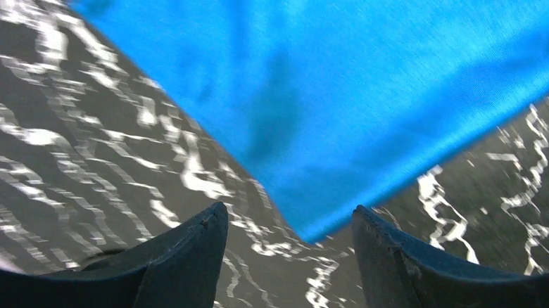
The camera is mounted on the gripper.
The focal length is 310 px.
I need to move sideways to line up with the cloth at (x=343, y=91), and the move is 1.3 inches to the right.
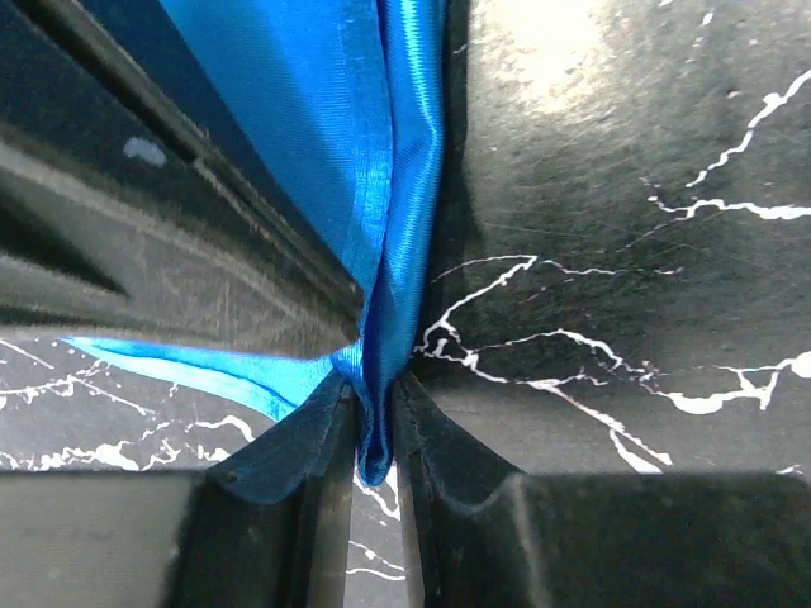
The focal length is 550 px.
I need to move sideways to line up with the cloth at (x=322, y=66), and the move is 0.4 inches to the left.
